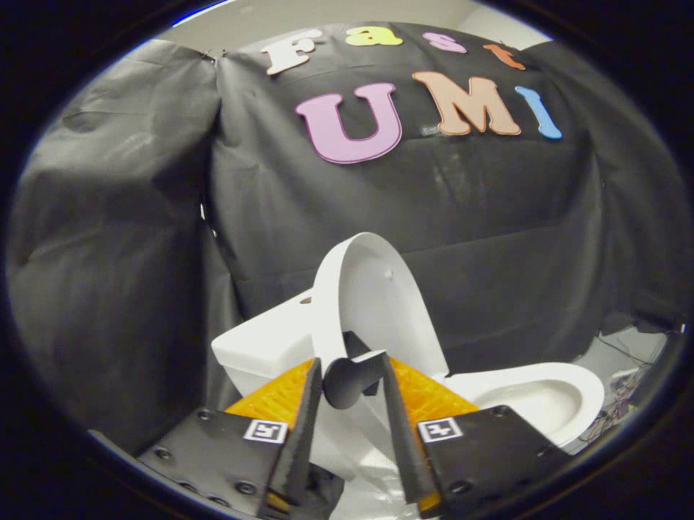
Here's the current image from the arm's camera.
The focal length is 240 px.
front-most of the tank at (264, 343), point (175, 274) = tank at (264, 343)
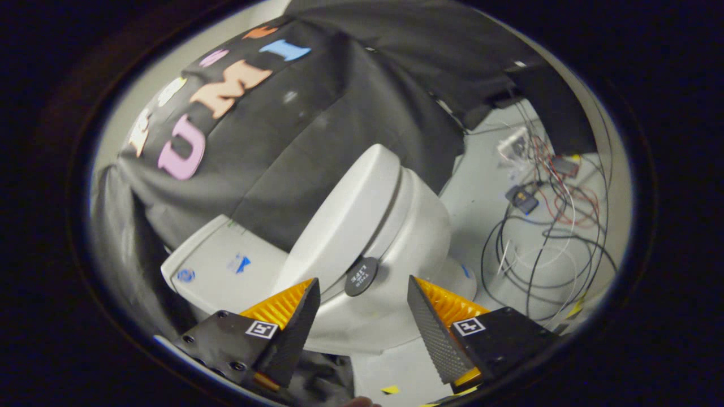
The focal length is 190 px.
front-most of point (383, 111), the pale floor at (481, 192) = pale floor at (481, 192)
